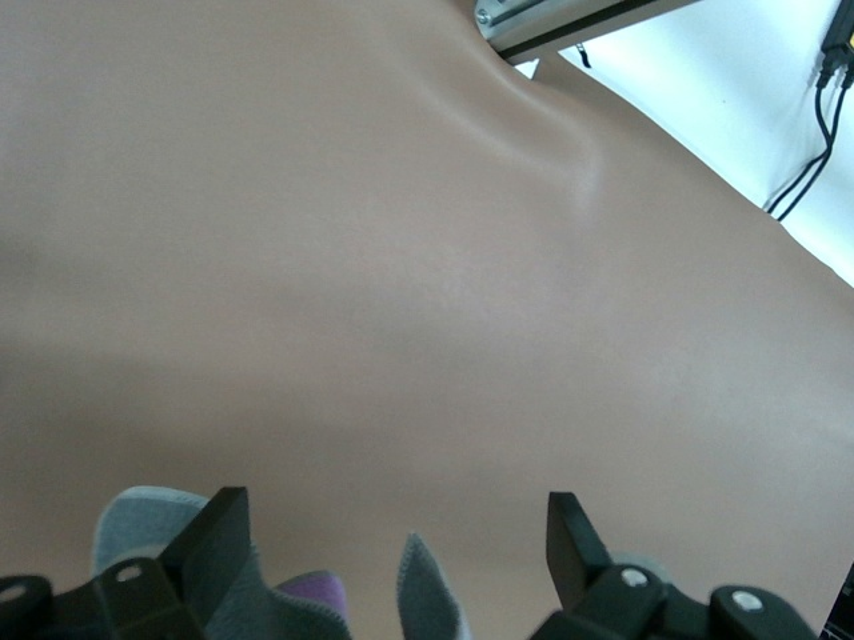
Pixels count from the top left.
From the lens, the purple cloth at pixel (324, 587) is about 29 cm away.
